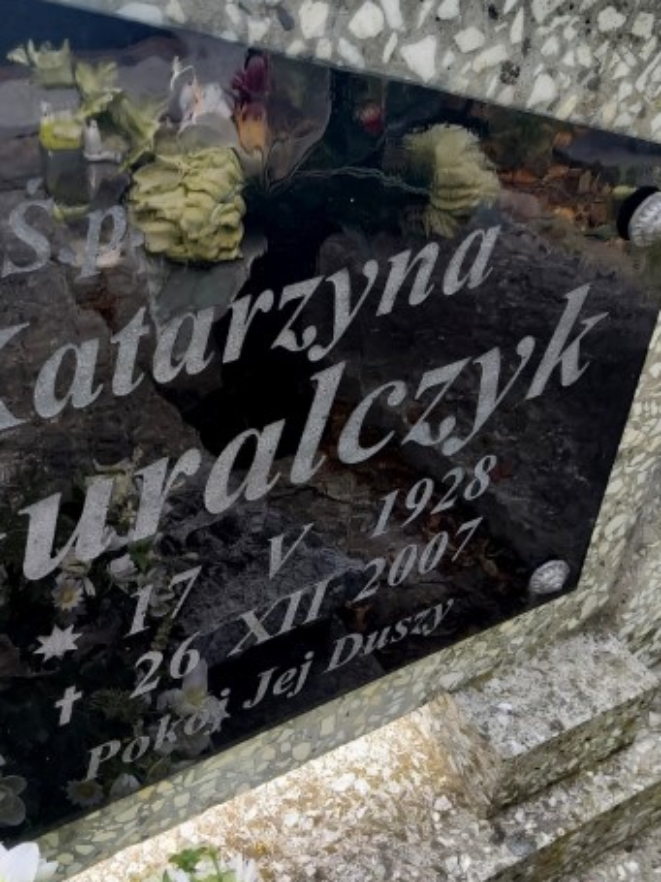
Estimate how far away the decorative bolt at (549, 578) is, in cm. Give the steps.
Edge pixels: (530, 578), (568, 578)
Actual size ≈ 2.6 cm
Size in pixels = 568 - 530 = 38 px
Focal length ≈ 930 px
Depth = focal length * actual size / size in pixels = 930 * 2.6 / 38 = 63.6 cm
